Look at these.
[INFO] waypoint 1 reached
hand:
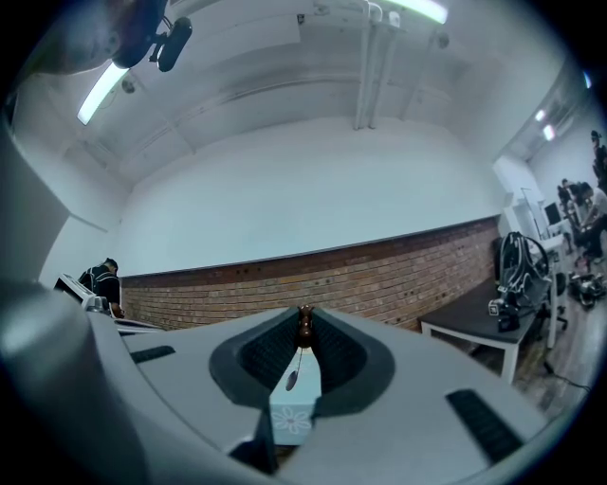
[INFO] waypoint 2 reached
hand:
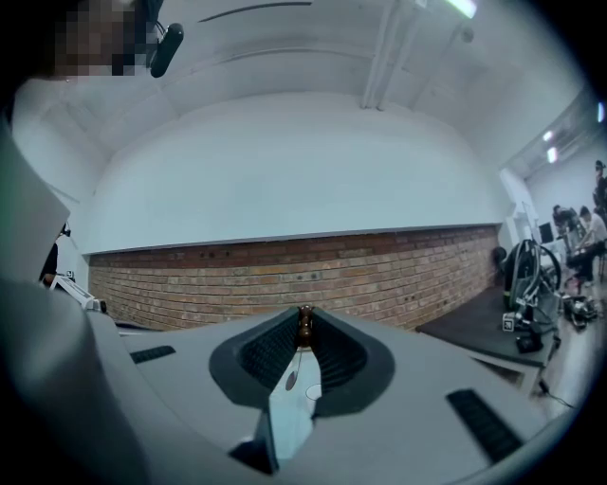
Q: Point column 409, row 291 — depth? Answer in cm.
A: 79 cm
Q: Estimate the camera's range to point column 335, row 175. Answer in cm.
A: 83 cm
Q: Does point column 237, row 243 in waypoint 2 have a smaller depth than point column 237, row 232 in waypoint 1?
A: yes
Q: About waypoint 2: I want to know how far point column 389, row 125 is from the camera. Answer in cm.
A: 102 cm
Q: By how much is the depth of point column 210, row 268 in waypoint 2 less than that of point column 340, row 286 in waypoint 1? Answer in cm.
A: 22 cm
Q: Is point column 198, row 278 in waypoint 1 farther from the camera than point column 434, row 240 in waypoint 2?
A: yes
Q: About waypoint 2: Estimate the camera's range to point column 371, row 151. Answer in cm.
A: 90 cm
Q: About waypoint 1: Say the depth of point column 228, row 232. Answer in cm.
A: 107 cm
